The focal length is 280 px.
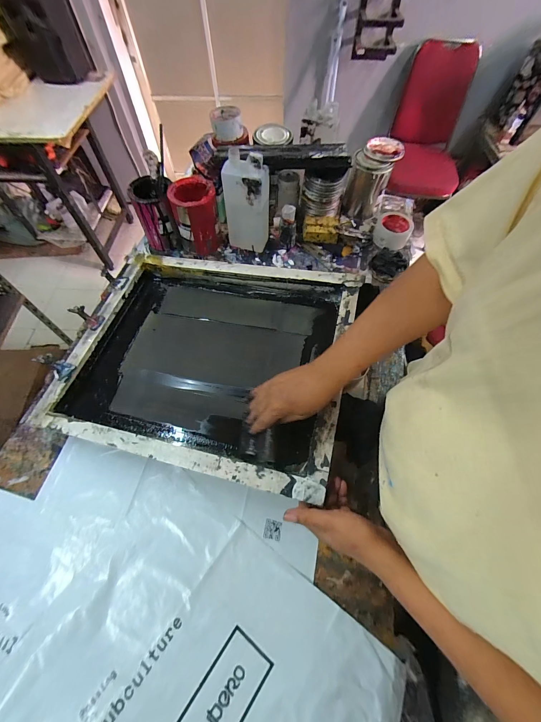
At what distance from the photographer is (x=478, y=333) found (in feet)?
0.72

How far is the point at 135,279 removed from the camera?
2.286ft

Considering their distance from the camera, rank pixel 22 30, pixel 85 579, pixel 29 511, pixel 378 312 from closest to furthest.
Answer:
pixel 378 312 → pixel 85 579 → pixel 29 511 → pixel 22 30

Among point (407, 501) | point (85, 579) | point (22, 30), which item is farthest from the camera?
point (22, 30)

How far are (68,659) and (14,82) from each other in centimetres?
232.2

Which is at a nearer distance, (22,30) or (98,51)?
(22,30)

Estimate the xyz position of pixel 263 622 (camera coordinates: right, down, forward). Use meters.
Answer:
(-0.010, 0.399, 0.434)

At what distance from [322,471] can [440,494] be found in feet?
0.67

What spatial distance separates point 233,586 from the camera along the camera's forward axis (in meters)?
0.45

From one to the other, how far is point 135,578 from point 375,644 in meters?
0.38

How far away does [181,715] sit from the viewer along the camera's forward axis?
387 mm

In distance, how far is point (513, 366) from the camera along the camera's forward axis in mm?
193

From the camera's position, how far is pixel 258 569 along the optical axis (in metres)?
0.46

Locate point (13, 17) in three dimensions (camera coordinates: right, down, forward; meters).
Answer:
(-1.119, -1.493, 1.236)

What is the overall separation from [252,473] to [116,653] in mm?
319

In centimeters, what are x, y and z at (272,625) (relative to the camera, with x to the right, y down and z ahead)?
(0.2, 40.2, 43.3)

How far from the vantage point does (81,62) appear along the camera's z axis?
1439 millimetres

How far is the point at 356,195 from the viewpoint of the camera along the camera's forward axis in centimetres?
77.9

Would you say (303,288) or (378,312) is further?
(303,288)

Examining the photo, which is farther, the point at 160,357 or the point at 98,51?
the point at 98,51

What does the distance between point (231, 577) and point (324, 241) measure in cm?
77.7

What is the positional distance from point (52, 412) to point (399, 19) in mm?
2208

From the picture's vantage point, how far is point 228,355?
2.019 feet
